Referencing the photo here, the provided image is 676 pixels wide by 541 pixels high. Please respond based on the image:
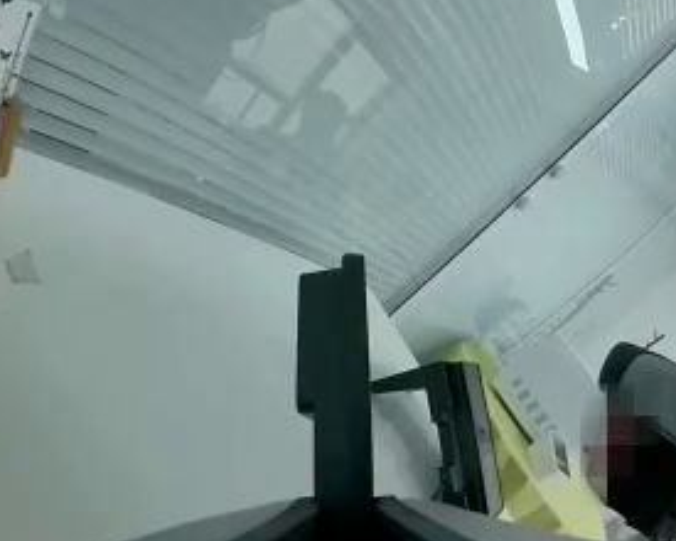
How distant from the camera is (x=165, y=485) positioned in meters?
0.177

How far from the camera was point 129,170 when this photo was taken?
374 mm

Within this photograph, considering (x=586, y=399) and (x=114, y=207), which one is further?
(x=586, y=399)

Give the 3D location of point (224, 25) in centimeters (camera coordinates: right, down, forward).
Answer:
(-10.6, -23.5, 32.1)

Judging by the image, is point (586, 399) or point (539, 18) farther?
point (586, 399)

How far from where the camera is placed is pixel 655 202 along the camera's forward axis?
45.23 inches

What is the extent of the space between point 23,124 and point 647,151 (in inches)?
50.38

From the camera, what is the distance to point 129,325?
244mm

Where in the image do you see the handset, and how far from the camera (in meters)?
(338, 421), 0.101 meters

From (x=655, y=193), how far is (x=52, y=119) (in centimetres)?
159.0

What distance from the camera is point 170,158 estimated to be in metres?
0.390

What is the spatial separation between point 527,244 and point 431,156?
0.484m

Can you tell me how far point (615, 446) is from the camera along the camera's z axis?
0.141m

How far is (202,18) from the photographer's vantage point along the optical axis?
307 mm

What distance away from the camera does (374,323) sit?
0.589 meters

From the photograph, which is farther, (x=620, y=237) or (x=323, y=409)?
(x=620, y=237)

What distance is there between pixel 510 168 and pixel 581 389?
0.623 metres

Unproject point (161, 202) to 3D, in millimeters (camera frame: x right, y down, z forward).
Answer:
(-192, -77, 386)
